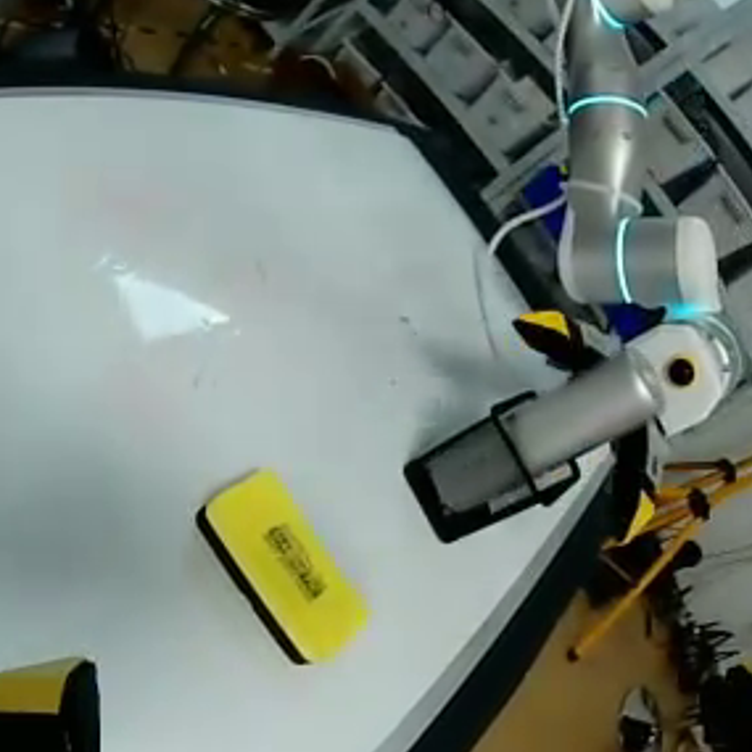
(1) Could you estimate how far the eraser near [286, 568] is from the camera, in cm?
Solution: That's 30 cm.
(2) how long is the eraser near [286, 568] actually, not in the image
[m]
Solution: I'd say 0.11 m.
